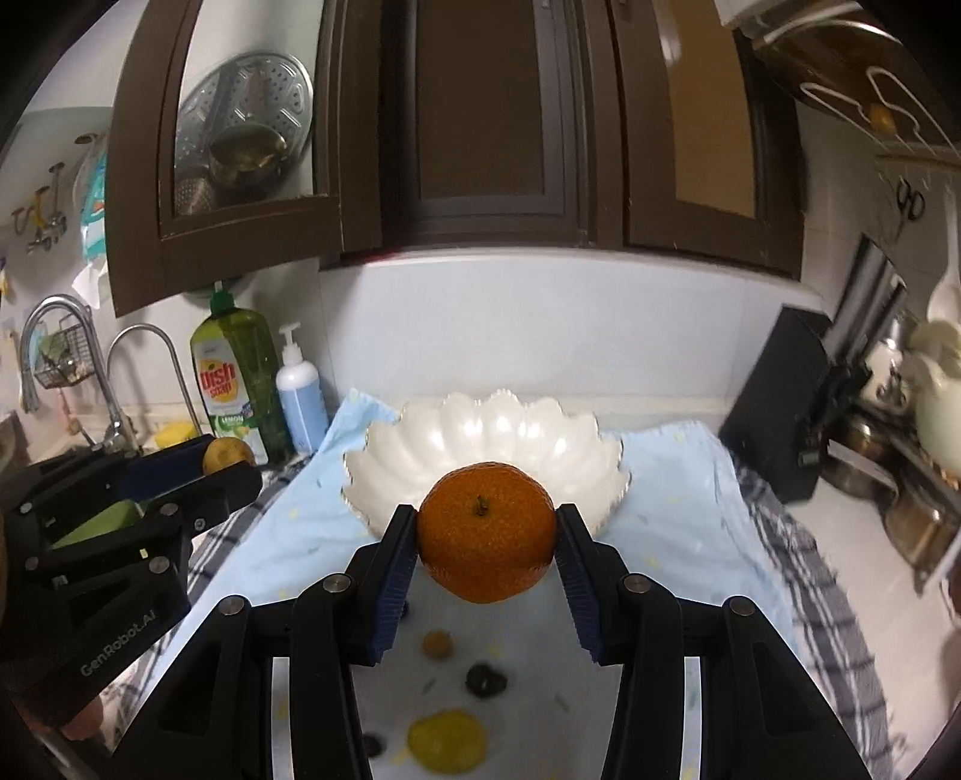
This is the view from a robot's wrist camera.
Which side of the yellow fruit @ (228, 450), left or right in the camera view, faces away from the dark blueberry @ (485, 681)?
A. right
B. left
B
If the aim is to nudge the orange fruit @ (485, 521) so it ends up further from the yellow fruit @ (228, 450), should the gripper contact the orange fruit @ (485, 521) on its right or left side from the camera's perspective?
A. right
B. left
B
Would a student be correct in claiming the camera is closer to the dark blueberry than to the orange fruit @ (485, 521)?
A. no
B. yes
A
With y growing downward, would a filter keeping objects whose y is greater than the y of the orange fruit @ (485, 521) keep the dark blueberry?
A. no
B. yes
B
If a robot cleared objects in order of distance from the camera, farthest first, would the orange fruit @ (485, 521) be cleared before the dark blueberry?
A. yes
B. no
B
